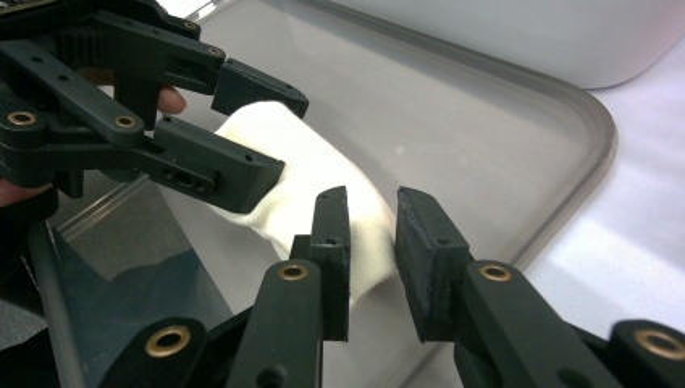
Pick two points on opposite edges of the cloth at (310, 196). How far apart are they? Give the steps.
Actual size ≈ 3.5 cm
Edge pixels: (272, 243), (344, 156)
Size in the image = √((344 - 272)² + (243 - 156)²) = 113 px
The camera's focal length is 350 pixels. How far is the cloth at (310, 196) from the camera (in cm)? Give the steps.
Depth = focal length × actual size / size in the image = 350 × 3.5 / 113 = 10.8 cm
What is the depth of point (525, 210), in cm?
13.3
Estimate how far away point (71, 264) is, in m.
0.17
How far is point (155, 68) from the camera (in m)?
0.15
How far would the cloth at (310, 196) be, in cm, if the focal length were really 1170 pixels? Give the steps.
Depth = focal length × actual size / size in the image = 1170 × 3.5 / 113 = 36.2 cm
